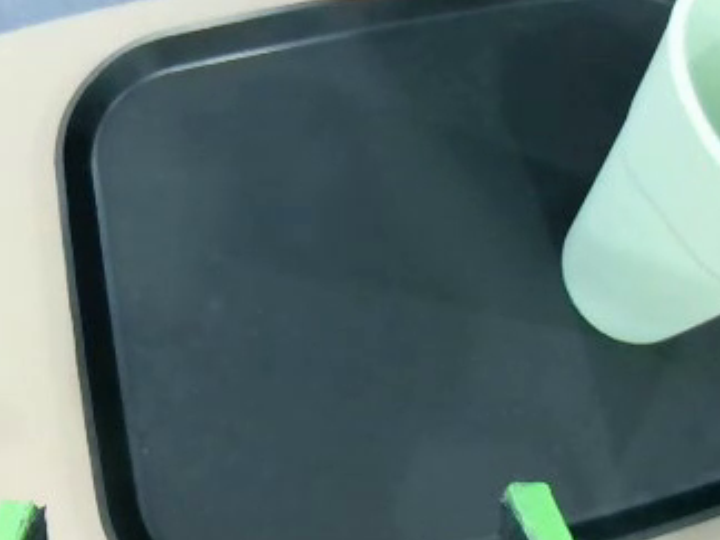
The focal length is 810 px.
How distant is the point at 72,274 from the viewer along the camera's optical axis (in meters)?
0.324

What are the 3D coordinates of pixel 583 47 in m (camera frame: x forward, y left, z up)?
(0.378, -0.112, 0.109)

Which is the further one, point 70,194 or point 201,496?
point 70,194

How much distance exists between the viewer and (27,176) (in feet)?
1.168

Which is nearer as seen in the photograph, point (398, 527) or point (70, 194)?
point (398, 527)

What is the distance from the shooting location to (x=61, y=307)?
33.7 cm

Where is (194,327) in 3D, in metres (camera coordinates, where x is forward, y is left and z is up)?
(0.331, 0.069, -0.024)

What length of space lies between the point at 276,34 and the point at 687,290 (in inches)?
8.82

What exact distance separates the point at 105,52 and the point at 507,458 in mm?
270

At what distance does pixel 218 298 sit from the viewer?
0.335 meters

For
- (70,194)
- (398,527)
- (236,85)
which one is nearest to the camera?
(398,527)

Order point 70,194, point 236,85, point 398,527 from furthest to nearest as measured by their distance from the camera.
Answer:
point 236,85, point 70,194, point 398,527

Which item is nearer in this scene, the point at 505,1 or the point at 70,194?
the point at 70,194

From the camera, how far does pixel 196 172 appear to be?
0.352 meters

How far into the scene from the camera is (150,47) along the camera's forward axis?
0.360 meters

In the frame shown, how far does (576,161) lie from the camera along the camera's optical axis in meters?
0.359

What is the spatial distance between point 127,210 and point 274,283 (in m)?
0.075

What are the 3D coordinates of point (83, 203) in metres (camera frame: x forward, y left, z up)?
(0.341, 0.122, 0.030)

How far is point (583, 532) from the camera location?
305 millimetres

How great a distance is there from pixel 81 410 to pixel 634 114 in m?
0.246

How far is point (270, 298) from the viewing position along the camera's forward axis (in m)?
0.336

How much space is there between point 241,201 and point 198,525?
140 millimetres
